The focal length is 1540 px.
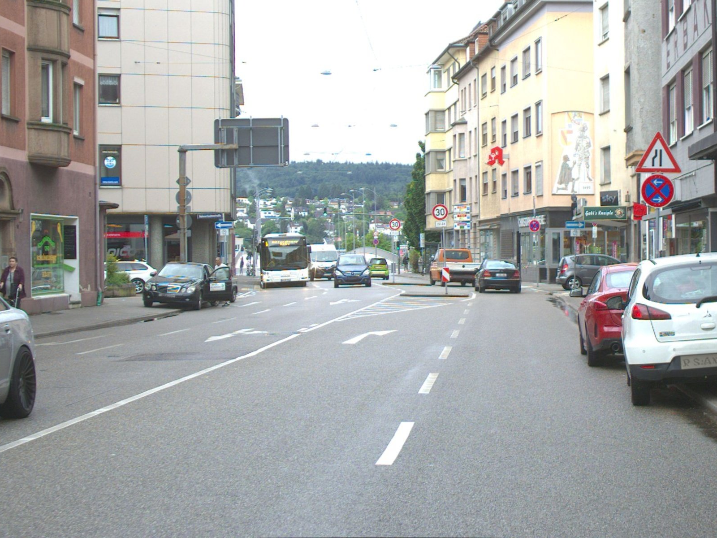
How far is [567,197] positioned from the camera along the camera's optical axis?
76560 mm

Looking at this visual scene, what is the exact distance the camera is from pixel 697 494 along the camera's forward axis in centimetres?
1038

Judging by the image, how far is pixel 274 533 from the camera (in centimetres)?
846

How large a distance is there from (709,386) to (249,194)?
207 ft

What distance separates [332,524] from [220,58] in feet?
215

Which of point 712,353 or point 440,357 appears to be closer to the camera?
point 712,353

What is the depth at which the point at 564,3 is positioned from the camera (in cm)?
7635

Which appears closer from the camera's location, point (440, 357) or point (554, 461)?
point (554, 461)

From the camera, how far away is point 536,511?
30.7 ft

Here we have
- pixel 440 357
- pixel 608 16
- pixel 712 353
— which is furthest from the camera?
pixel 608 16

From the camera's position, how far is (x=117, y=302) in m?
47.8

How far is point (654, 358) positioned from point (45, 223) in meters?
27.7

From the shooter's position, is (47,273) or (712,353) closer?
(712,353)

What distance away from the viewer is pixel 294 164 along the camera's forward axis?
2235 inches

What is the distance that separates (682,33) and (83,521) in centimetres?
3232

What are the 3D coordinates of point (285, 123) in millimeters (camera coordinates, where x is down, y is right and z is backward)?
(-5339, -2710, -56918)

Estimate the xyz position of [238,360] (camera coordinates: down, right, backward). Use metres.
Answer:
(1.36, -1.80, -23.07)

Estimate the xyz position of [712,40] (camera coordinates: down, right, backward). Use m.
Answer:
(-4.80, 7.51, -32.47)

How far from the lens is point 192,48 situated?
7254 cm

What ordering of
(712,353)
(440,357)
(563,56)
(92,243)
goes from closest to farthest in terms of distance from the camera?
(712,353) < (440,357) < (92,243) < (563,56)

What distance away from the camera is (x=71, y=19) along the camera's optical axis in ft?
135

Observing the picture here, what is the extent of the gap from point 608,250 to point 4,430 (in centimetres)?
6253

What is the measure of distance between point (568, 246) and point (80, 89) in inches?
1545
